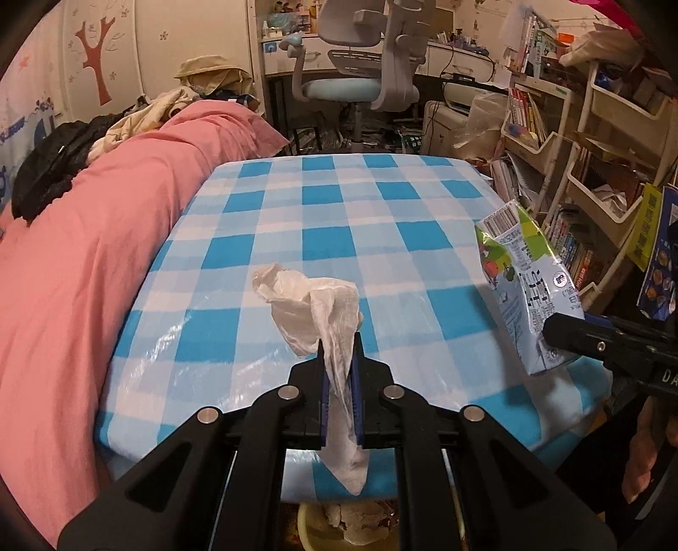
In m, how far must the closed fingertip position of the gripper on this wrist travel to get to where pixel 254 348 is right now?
0.09

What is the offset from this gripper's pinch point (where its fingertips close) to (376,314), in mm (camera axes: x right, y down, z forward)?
(33, -2, 87)

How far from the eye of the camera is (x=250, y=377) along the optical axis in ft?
0.57

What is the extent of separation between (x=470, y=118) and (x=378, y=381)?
1.13 m

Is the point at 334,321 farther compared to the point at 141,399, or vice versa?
the point at 141,399

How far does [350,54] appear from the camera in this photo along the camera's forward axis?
1.922 ft

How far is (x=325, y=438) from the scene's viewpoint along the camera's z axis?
67mm

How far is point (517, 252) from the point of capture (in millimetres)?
153

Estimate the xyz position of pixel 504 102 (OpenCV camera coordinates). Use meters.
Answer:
(0.689, -0.711, 0.729)

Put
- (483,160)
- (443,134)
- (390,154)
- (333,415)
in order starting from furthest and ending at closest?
(443,134), (483,160), (390,154), (333,415)

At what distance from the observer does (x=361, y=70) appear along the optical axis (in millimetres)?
627

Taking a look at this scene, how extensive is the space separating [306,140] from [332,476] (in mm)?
1615

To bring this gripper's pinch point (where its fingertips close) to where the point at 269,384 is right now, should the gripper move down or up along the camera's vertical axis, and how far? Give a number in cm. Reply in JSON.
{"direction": "down", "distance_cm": 4.4}

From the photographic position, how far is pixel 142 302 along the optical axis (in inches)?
8.55

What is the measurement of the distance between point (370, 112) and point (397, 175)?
1401 mm

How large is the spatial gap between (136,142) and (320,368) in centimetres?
77.5

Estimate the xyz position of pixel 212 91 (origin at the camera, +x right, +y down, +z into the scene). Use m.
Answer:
(-0.541, -0.793, 0.825)

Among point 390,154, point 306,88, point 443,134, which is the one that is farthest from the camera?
point 443,134

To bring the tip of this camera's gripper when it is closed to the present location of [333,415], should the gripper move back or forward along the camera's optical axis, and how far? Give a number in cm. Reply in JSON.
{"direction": "back", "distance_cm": 2.5}

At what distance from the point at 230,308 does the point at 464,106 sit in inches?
53.23

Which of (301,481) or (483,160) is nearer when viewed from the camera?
(301,481)

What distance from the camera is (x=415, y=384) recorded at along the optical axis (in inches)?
6.69

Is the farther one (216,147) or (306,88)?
(306,88)

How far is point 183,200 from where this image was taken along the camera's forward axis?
13.54 inches

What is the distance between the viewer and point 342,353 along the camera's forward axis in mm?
109

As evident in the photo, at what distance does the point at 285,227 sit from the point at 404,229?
0.14 meters

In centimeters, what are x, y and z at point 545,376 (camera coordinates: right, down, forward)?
(17.7, 8.6, 15.6)
